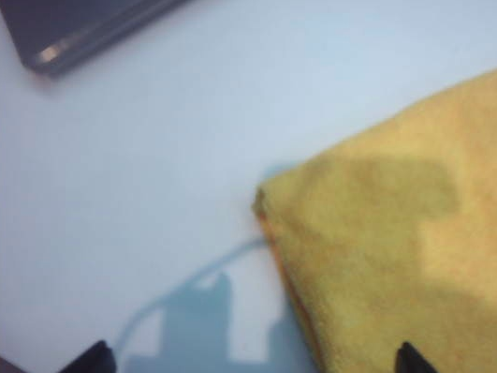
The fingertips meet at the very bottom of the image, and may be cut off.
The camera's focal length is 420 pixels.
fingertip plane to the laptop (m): 0.165
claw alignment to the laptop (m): 0.111 left; 0.045 up
